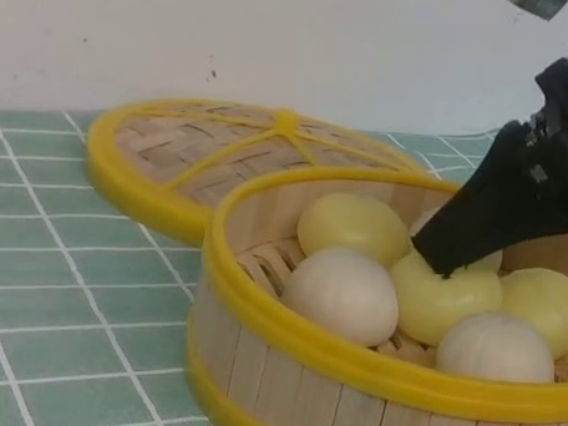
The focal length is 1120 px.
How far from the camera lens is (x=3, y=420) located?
1.440ft

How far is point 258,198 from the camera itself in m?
0.548

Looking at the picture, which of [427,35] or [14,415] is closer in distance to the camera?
[14,415]

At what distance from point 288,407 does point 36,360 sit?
0.365 ft

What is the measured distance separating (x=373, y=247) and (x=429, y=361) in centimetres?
8.5

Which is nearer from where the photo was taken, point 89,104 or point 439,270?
point 439,270

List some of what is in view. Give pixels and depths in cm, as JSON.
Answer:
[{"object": "steamer basket", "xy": [426, 385], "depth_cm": 40.7}]

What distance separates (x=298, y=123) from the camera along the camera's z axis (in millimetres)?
743

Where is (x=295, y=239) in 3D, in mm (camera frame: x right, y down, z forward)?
(6, 14, 577)

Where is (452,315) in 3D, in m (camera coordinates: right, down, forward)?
(0.074, 0.046, 0.497)

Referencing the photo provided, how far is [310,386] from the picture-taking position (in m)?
0.425

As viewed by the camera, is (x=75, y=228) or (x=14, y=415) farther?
(x=75, y=228)

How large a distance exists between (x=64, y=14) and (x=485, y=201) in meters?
0.356

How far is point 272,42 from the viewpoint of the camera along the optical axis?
0.810 meters

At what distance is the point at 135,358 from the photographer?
0.498 metres

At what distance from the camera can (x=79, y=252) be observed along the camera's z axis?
57.7 cm

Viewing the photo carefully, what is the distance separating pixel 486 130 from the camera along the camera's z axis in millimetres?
916

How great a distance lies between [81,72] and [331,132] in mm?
162
